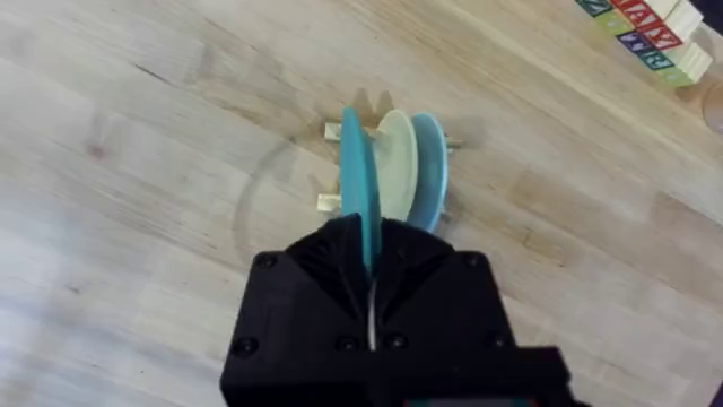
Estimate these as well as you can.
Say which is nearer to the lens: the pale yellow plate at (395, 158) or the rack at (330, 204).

The pale yellow plate is nearer the lens.

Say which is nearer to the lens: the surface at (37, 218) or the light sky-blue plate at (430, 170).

The light sky-blue plate at (430, 170) is nearer the lens.

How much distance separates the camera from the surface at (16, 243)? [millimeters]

Somewhere near 367 millimeters.

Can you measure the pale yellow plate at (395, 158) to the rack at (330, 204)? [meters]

Straight line: 0.091 meters.

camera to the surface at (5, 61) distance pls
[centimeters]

It's 34.9 centimeters away.

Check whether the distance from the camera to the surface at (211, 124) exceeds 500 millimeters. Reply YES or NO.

NO

